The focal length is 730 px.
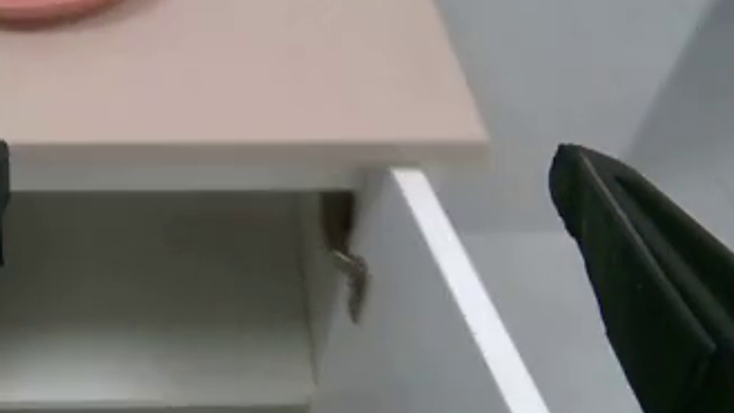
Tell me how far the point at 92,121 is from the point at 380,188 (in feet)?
0.605

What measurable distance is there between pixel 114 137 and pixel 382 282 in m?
0.202

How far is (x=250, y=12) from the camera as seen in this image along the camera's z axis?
0.496 meters

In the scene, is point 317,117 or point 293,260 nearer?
point 317,117

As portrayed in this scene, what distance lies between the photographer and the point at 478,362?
0.392 meters

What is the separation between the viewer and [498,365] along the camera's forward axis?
1.250 ft

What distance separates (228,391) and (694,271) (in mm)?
656

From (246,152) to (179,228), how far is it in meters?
0.431

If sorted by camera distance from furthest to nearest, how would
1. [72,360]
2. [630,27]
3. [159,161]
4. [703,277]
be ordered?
[630,27] > [72,360] > [159,161] > [703,277]

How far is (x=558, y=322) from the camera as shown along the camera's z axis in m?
1.349

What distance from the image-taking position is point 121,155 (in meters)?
0.400

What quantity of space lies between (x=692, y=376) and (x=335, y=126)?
0.348 metres

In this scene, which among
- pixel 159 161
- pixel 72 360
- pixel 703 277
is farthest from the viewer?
pixel 72 360

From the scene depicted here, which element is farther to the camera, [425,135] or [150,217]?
[150,217]

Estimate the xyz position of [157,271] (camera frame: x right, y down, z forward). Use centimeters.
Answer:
(-23.2, 7.1, 78.1)

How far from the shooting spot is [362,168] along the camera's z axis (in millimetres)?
468

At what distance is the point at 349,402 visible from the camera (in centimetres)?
62.4

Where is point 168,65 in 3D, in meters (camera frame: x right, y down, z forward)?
(-0.125, -0.089, 0.442)

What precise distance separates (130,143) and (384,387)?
0.253 metres

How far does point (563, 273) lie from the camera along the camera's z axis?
4.647ft

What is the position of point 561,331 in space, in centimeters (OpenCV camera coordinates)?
(32.1, 21.1, 134.0)

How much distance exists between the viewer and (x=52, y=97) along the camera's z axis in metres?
0.404

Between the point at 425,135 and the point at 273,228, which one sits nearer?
the point at 425,135
